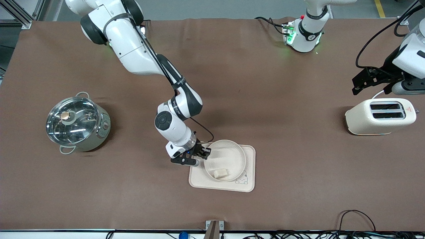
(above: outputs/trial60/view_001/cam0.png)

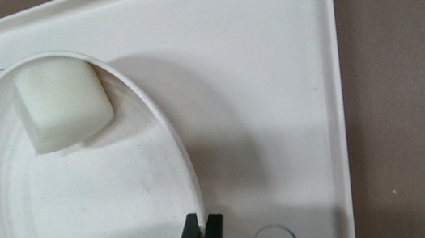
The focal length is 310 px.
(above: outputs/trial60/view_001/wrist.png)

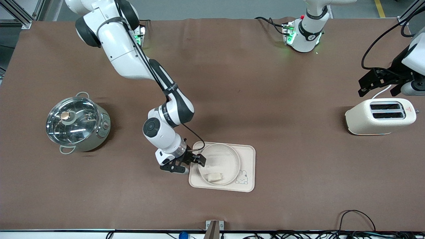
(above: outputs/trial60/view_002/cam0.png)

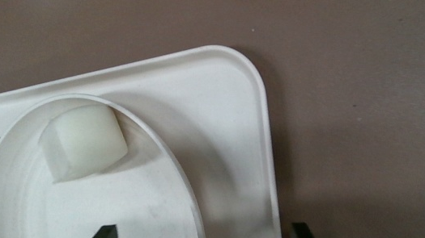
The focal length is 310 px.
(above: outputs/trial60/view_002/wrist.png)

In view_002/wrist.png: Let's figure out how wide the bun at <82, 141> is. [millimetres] Approximately 49 mm
